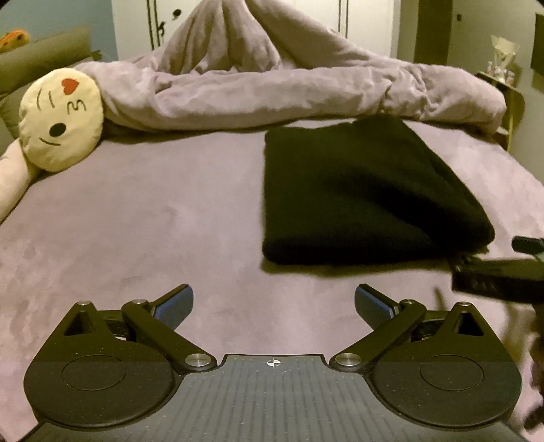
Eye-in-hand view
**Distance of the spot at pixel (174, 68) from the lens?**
approximately 73.7 cm

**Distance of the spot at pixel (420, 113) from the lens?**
approximately 57.7 cm

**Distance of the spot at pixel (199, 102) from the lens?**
approximately 51.5 cm

